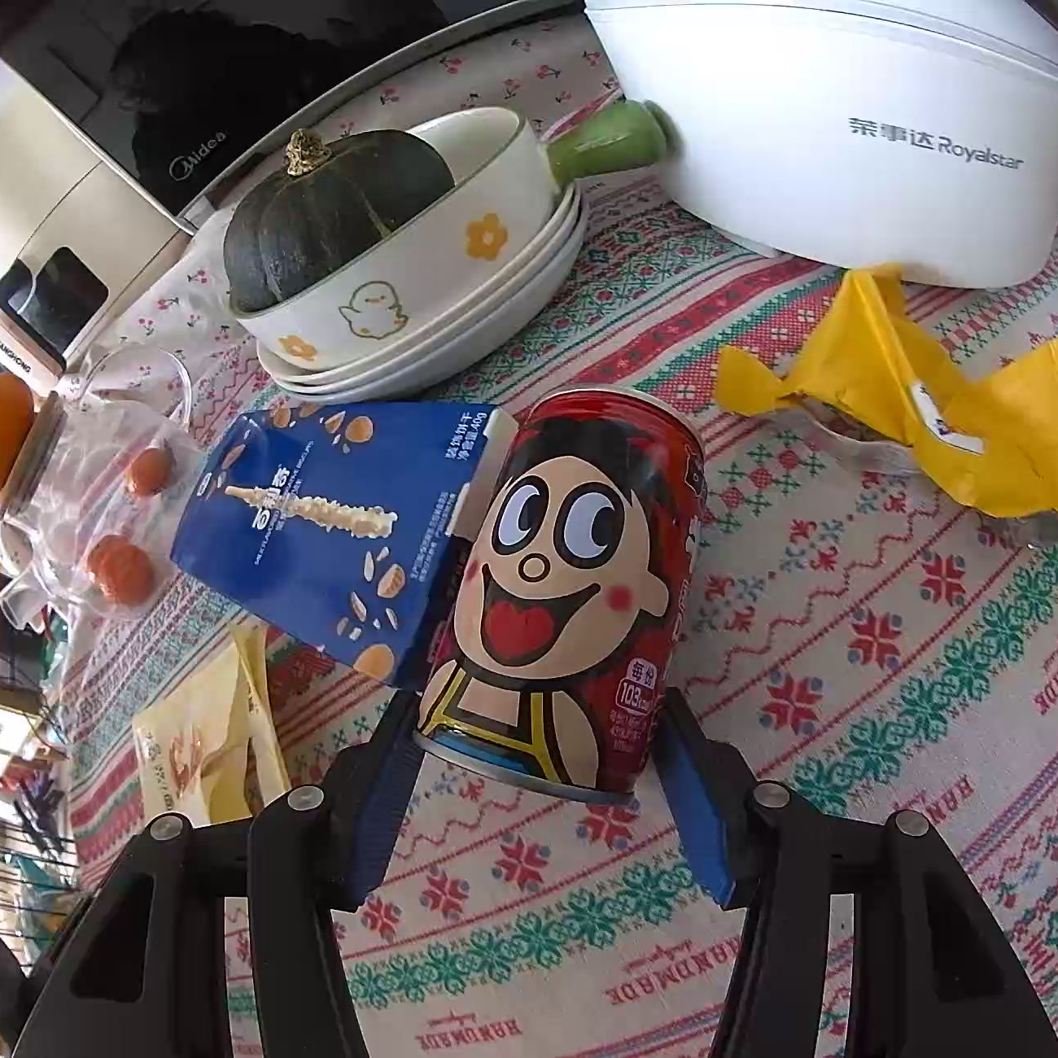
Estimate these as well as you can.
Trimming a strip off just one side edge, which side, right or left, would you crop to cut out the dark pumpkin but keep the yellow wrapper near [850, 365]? left
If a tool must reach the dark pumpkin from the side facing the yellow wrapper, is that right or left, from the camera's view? right
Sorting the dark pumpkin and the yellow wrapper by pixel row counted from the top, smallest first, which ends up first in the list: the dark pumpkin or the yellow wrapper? the dark pumpkin
